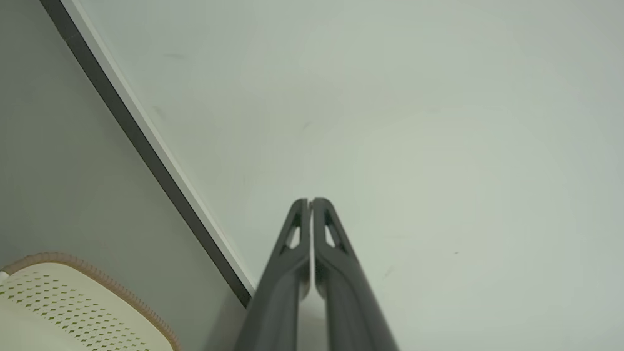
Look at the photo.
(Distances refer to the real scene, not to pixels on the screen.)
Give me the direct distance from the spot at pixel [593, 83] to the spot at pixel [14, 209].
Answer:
94 cm.
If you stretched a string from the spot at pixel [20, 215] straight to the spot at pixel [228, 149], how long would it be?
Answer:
36 cm.
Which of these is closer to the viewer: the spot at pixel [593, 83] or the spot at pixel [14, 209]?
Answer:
The spot at pixel [14, 209].
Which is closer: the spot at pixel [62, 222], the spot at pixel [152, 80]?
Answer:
The spot at pixel [62, 222].
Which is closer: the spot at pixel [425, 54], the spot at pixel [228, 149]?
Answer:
The spot at pixel [425, 54].
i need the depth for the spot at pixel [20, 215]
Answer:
42 cm.
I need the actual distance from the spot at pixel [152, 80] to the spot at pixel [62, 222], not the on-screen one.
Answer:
30 cm.
